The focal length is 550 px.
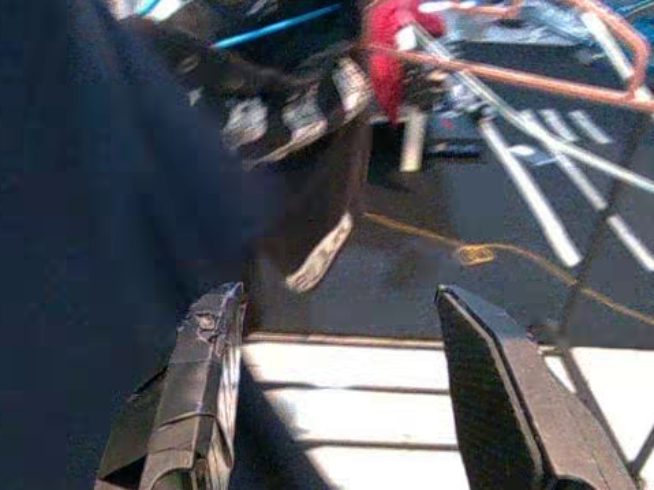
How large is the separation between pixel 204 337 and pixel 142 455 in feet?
0.082

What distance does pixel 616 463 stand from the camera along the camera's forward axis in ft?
0.232

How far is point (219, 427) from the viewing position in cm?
7.6

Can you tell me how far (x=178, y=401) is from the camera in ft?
0.253

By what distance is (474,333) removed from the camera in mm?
93

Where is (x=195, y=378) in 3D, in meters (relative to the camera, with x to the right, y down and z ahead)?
(-0.020, 0.020, 0.081)

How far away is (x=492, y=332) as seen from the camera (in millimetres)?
91

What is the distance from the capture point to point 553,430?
7.3cm

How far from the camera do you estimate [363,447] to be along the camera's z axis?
95.4 cm

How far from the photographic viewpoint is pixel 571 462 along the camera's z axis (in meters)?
0.069

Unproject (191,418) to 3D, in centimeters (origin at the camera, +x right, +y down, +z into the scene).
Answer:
(-1.8, 2.4, 7.4)

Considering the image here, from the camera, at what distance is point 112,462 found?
0.071m

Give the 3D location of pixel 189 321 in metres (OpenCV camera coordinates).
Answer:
(-0.025, 0.014, 0.096)
